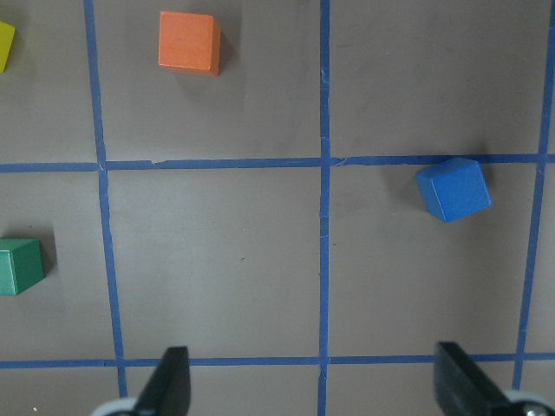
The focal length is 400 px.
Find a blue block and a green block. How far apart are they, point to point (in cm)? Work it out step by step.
Blue block: pixel (453, 190), depth ≈ 39.4 cm
Green block: pixel (22, 272), depth ≈ 42.4 cm
Gap in the image plane ≈ 45.3 cm
Depth gap = 42.4 - 39.4 = 3.0 cm
Distance = √(gap in the image plane² + depth gap²) = √(45.3² + 3.0²) = 45.4 cm
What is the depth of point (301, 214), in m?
0.450
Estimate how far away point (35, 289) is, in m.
0.466
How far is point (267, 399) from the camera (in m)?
0.493
